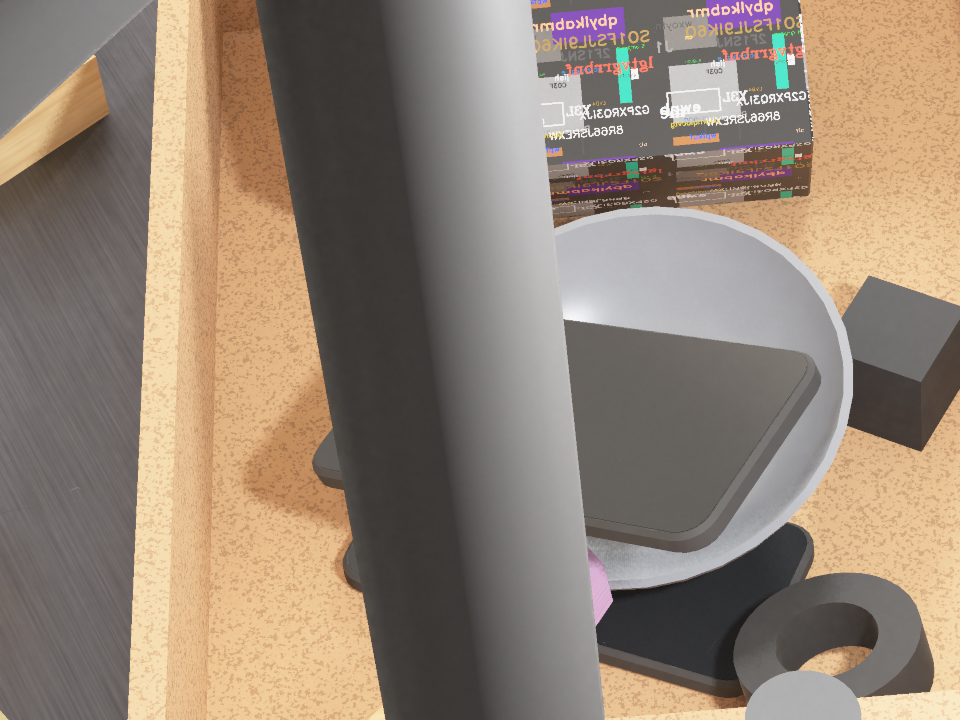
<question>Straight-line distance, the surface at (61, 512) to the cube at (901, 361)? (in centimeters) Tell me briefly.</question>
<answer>roughly 28.2 centimeters</answer>
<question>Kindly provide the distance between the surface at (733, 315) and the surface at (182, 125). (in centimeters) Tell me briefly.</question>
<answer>Estimated: 19.5 centimeters.</answer>
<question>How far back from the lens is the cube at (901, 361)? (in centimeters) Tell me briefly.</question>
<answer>115.3 centimeters from the camera.</answer>
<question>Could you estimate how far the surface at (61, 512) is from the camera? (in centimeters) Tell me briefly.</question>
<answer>Roughly 119.5 centimeters.</answer>
